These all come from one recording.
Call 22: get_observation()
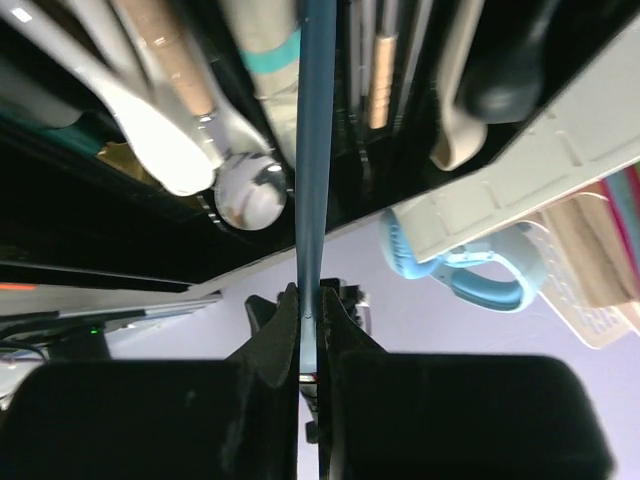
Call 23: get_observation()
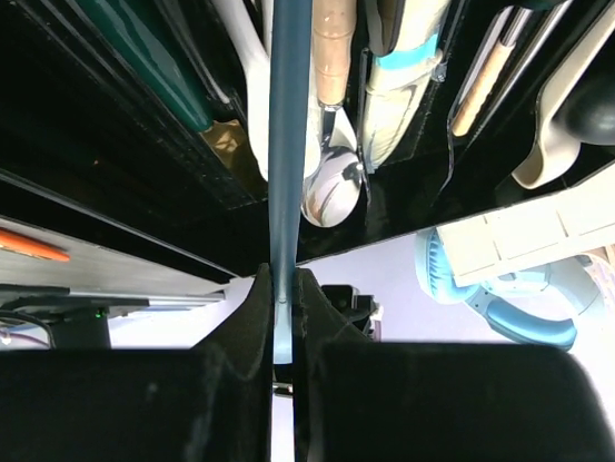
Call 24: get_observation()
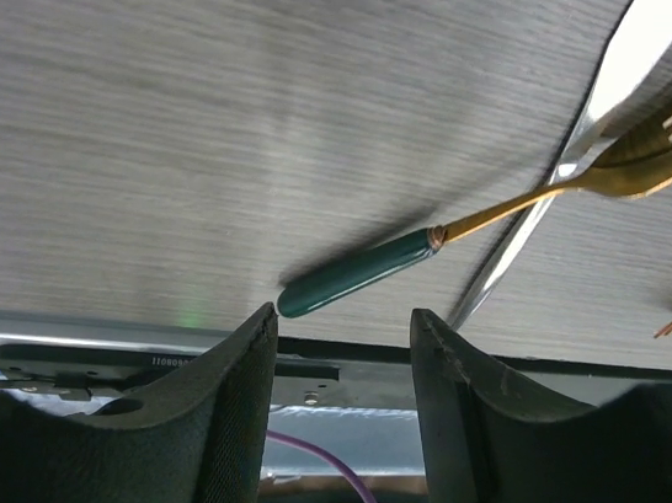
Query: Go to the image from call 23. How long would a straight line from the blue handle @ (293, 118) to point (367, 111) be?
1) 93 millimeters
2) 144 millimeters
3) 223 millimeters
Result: 1
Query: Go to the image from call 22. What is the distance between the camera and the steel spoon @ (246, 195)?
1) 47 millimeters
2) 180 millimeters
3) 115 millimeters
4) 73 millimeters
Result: 2
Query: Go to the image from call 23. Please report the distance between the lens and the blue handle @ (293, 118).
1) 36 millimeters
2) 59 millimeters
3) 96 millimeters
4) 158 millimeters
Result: 3
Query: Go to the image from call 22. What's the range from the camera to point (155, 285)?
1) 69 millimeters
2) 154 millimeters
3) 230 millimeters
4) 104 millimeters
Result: 3
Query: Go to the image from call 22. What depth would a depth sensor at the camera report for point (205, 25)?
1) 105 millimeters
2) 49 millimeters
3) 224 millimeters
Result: 1
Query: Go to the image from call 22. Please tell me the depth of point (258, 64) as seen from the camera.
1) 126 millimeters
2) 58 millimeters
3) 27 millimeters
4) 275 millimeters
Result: 1
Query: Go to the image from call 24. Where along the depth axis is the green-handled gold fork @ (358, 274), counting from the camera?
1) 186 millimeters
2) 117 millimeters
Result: 1
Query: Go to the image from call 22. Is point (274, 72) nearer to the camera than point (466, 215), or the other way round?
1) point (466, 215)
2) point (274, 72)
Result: 2
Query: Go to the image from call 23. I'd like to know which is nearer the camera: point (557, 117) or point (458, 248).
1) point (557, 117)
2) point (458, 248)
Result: 1
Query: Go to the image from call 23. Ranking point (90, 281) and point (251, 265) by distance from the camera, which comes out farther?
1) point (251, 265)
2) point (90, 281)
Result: 2
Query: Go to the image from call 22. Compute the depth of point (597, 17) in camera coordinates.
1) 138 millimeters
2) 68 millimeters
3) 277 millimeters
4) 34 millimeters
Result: 1
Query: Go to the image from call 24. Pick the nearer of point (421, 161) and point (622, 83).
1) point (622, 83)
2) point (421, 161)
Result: 1
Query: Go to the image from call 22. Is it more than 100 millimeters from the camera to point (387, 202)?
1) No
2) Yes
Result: 2
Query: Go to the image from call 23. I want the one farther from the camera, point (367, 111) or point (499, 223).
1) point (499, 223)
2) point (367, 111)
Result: 1
